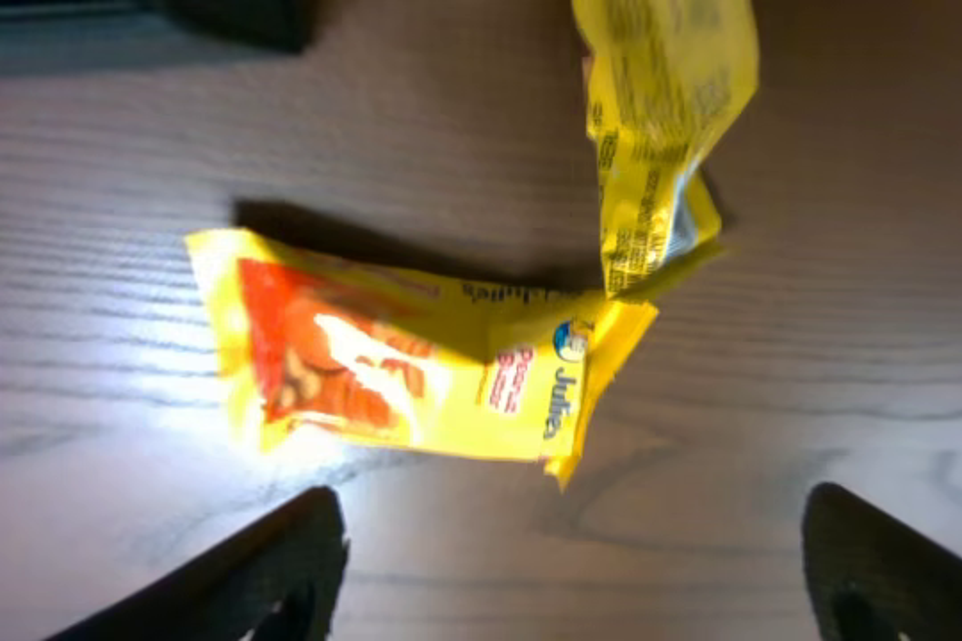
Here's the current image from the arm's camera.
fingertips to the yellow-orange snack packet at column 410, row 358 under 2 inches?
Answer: no
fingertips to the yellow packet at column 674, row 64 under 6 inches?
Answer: yes
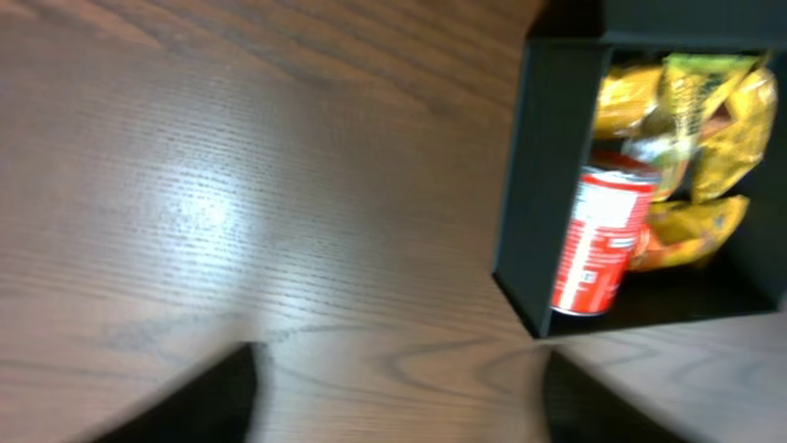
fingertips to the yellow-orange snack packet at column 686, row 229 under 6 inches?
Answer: no
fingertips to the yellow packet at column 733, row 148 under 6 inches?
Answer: no
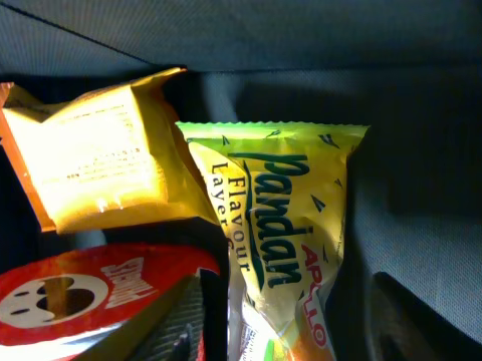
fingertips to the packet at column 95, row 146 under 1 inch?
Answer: no
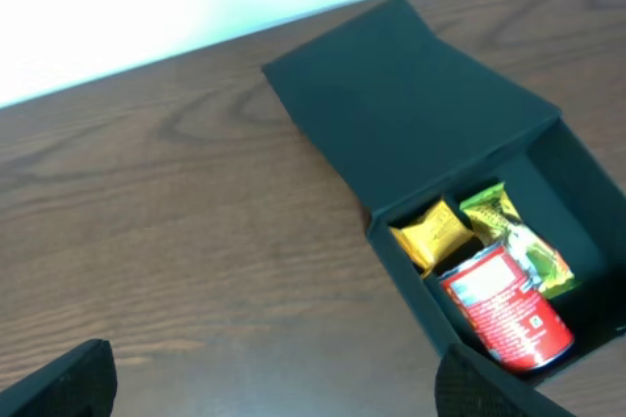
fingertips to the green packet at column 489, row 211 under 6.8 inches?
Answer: no
